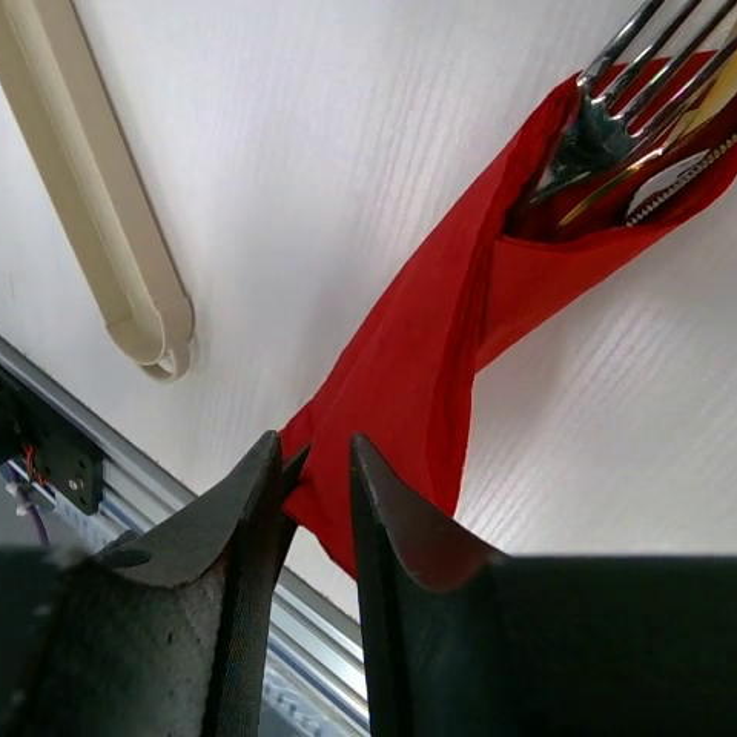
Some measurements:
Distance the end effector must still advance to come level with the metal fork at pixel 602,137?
64 millimeters.
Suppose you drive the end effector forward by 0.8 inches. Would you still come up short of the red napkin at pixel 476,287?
Yep.
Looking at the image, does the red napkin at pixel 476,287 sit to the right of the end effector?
Yep.
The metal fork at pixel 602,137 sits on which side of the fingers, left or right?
Pretty sure it's right.
